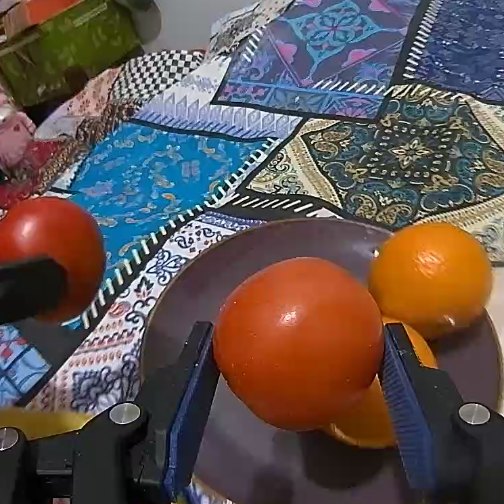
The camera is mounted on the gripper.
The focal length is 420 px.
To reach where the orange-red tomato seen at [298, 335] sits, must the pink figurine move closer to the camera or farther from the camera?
Closer
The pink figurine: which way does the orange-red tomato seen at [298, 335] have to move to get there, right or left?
Left
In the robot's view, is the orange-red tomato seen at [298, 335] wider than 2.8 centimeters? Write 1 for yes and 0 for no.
1
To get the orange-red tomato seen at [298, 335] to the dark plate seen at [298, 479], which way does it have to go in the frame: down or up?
Down
